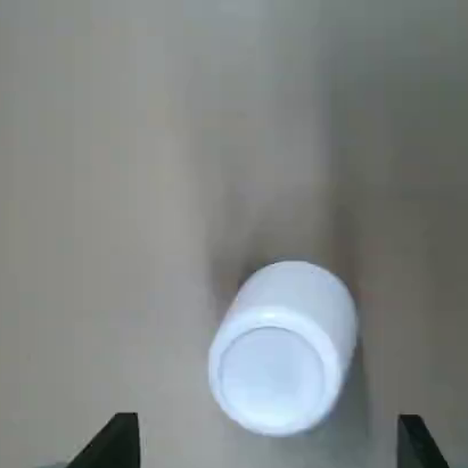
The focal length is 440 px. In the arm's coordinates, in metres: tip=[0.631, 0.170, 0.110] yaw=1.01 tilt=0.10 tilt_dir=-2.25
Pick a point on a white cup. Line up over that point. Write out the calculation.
White cup: pixel (281, 352)
Spot straight below the gripper: (282, 394)
Offset right in the picture ≈ 0.000 m
Offset up in the picture ≈ 0.018 m
Picture right, in the arm's axes = (cos(yaw), sin(yaw)) = (cos(1.01), sin(1.01)) = (0.532, 0.847)
Picture up, in the arm's axes = (-sin(yaw), cos(yaw)) = (-0.847, 0.532)
Move = offset right × picture right + offset up × picture up = 0.000 × (0.532, 0.847) + 0.018 × (-0.847, 0.532) = (-0.015, 0.010) m
Goal = tip + move = (0.631, 0.170) + (-0.015, 0.010) = (0.616, 0.180) m
Distance to move = √((-0.015)² + 0.010²) = 0.018 m
Lined up already (within 0.02 m)? 0.018 < 0.02, so yes
